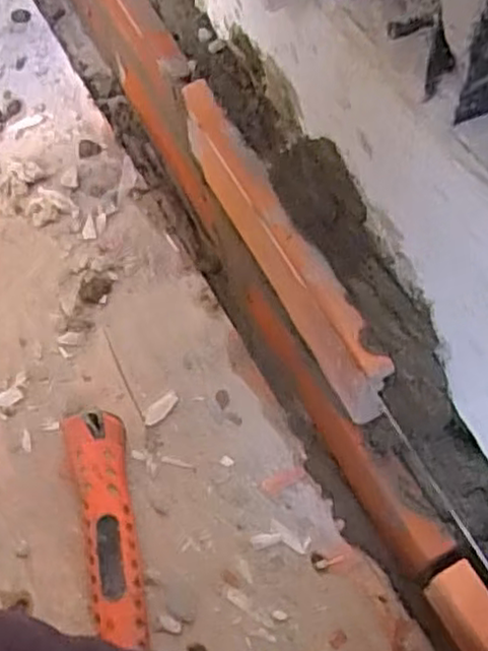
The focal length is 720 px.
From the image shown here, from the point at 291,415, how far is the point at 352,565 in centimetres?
10.2

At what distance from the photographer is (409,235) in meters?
0.333

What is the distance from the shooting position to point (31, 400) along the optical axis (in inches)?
19.22

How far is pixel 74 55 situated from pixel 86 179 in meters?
0.160

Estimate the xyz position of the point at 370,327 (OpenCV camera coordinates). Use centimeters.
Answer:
(6.2, 0.1, 35.2)

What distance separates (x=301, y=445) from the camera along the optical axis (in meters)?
0.459

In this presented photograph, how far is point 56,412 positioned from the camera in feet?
1.575

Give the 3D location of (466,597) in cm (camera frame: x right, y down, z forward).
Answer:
(10.9, 13.3, 34.9)

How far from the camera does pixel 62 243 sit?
55.3 centimetres

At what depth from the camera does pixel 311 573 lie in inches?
16.39

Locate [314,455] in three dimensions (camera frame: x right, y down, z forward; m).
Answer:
(0.044, 0.082, 0.453)

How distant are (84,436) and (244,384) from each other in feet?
0.364

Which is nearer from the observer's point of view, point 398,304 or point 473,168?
point 473,168

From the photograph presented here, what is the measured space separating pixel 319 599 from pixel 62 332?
250mm

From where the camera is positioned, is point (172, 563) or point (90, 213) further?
point (90, 213)

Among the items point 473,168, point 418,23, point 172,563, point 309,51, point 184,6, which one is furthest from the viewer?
point 184,6

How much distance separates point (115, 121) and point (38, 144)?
68 mm

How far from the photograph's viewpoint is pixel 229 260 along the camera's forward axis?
49.4cm

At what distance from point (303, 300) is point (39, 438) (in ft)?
0.696

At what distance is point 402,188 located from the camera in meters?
0.320

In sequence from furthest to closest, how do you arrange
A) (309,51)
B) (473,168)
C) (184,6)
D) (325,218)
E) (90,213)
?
(90,213) → (184,6) → (325,218) → (309,51) → (473,168)

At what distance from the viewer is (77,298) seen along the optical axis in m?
0.522

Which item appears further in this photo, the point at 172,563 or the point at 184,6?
the point at 184,6
